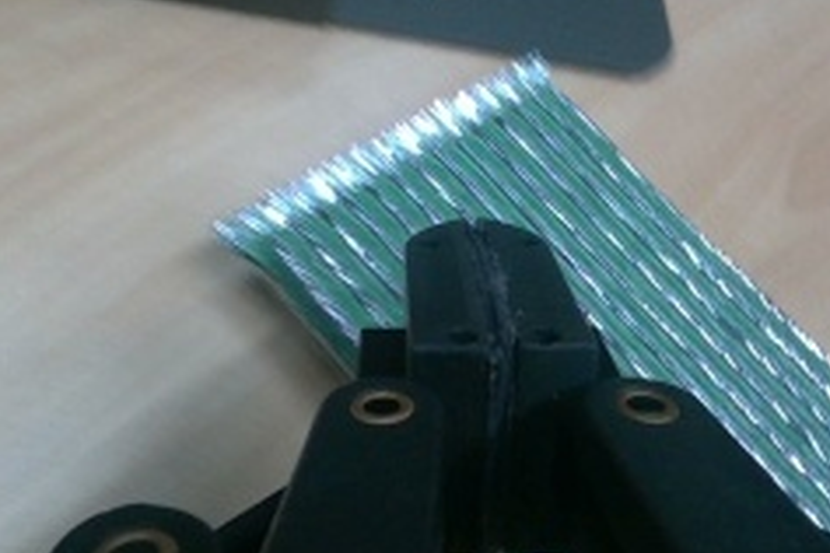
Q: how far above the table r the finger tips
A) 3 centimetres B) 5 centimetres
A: B
